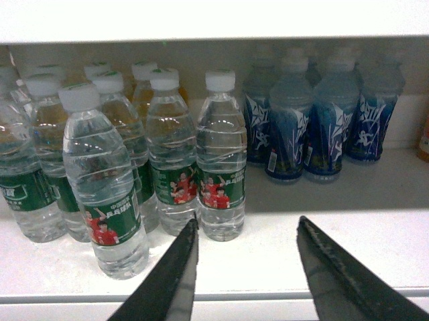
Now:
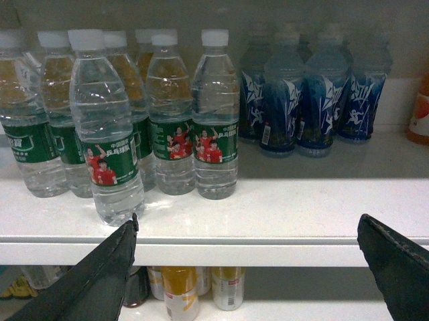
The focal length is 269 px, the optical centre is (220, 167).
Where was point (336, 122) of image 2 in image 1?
[345, 143]
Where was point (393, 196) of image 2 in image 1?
[408, 232]
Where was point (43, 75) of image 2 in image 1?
[34, 121]
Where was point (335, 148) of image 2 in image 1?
[343, 170]
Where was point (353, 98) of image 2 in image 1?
[362, 119]
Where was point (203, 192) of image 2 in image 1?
[209, 233]
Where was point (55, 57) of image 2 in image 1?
[47, 105]
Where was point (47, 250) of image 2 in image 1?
[47, 310]
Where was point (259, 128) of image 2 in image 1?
[264, 151]
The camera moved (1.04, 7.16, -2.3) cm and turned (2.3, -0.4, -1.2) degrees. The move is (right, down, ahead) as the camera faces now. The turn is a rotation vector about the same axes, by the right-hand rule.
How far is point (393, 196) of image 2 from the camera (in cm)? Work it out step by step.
Same point in image 1: (408, 232)
Lens distortion: small
Corrected for the turn = (408, 232) rotated by (-2.3, 0.4, 1.2) degrees = (411, 248)
Parallax in y = 248 - 196 = 52 px
Pixels from centre = 248 - 167 = 81 px
Depth = (focal length × move down - pixels from centre × move ahead) / parallax = (269 × 7.16 - 81 × (-2.3)) / 52 = (1926.04 - (-186.3)) / 52 = 2112.34 / 52 = 40.6 cm
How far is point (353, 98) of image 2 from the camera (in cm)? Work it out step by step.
Same point in image 1: (362, 119)
Lens distortion: small
Corrected for the turn = (362, 119) rotated by (-2.3, 0.4, 1.2) degrees = (364, 133)
Parallax in y = 133 - 98 = 35 px
Pixels from centre = 133 - 167 = -34 px
Depth = (focal length × move down - pixels from centre × move ahead) / parallax = (269 × 7.16 - (-34) × (-2.3)) / 35 = (1926.04 - 78.2) / 35 = 1847.84 / 35 = 52.8 cm
